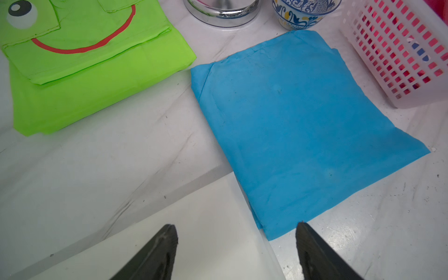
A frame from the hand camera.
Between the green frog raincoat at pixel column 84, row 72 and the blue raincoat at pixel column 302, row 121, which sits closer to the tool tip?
The blue raincoat
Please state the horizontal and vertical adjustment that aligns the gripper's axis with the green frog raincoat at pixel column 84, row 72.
Left by 18.4 cm and up by 7.0 cm
